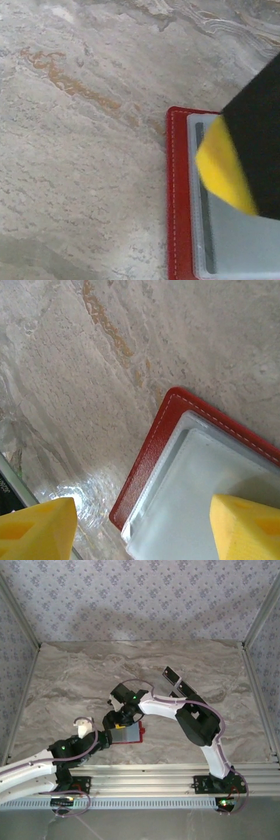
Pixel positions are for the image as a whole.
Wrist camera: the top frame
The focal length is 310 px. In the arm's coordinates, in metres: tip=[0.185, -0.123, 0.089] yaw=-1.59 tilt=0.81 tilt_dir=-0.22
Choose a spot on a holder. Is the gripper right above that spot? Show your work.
Holder: at (179, 209)
Going straight down, the gripper lands at: (106, 252)
Error right in the image ≈ 0.042 m
Error up in the image ≈ 0.024 m
Image right, in the arm's axes = (cos(yaw), sin(yaw)) = (cos(-1.59), sin(-1.59)) = (-0.019, -1.000)
Image up, in the arm's axes = (-sin(yaw), cos(yaw)) = (1.000, -0.019)
Move = error right * image right + error up * image up = 0.042 * (-0.019, -1.000) + 0.024 * (1.000, -0.019) = (0.023, -0.042) m
Target = tip + move = (0.185, -0.123) + (0.023, -0.042) = (0.208, -0.165) m
Length of the move = sqrt(0.023^2 + (-0.042)^2) = 0.048 m
Lined up (within 0.02 m)? 0.048 >= 0.02, so no
